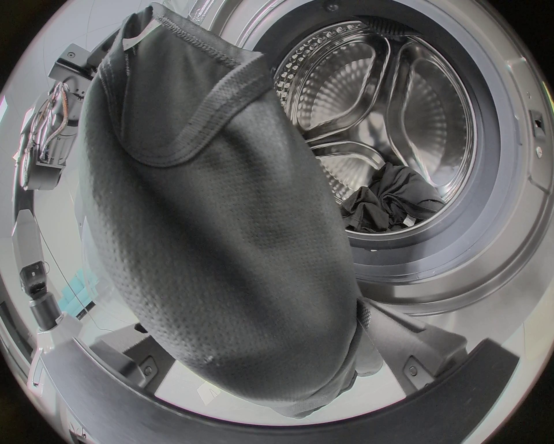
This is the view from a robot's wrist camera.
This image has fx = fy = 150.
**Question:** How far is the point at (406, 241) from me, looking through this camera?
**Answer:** Approx. 0.169 m.

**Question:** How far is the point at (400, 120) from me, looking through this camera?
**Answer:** Approx. 0.229 m.

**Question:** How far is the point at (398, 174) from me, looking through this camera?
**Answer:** Approx. 0.261 m.

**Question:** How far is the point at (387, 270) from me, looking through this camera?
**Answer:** Approx. 0.150 m.

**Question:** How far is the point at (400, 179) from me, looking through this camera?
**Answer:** Approx. 0.258 m.

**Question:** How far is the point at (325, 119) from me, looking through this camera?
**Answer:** Approx. 0.349 m.

